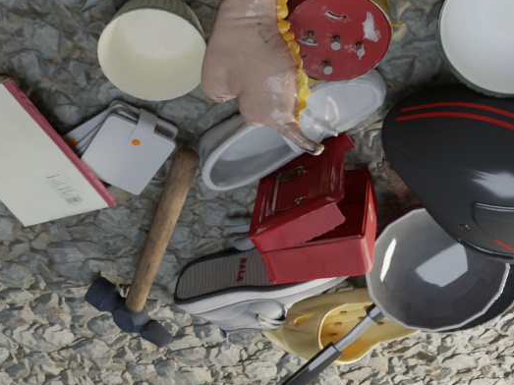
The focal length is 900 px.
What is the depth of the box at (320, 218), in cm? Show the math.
Edges: (343, 133), (343, 276)
Actual size across the view ≈ 16.7 cm
Size in the image = 276 - 133 = 143 px
Distance = focal length · actual size / size in the image = 900 · 16.7 / 143 = 105.1 cm
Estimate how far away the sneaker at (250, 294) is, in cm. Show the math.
Edges: (174, 303), (346, 277)
Actual size across the view ≈ 23.0 cm
Size in the image = √((346 - 174)² + (303 - 277)²) = 174 px
Distance = focal length · actual size / size in the image = 900 · 23.0 / 174 = 119.0 cm
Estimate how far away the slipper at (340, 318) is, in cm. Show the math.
Edges: (263, 333), (414, 331)
Actual size across the view ≈ 20.6 cm
Size in the image = √((414 - 263)² + (333 - 331)²) = 151 px
Distance = focal length · actual size / size in the image = 900 · 20.6 / 151 = 122.8 cm
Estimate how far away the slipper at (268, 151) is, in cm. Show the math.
Edges: (199, 176), (382, 76)
Actual size across the view ≈ 23.9 cm
Size in the image = √((382 - 199)² + (176 - 76)²) = 209 px
Distance = focal length · actual size / size in the image = 900 · 23.9 / 209 = 102.9 cm
